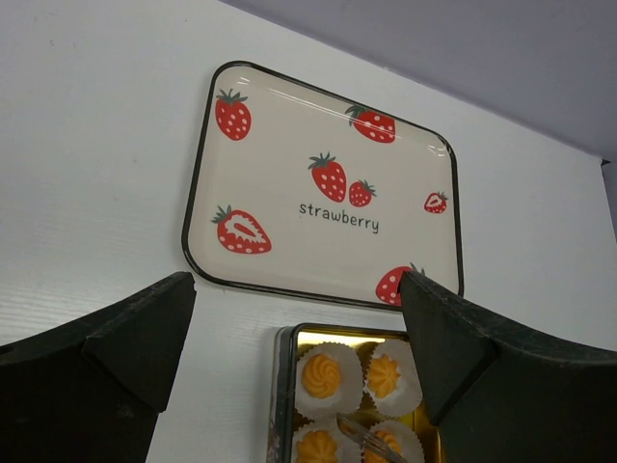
[request] From this vantage point, how far off is the strawberry tray at (290, 153)?
A: 9cm B: 45cm C: 16cm D: 27cm
[reply] B
[request] In terms of distance to the camera, which is greater: point (257, 392) or point (416, 98)?
A: point (257, 392) B: point (416, 98)
[reply] B
[request] Let me know the depth of point (308, 165).
A: 22cm B: 45cm
[reply] B
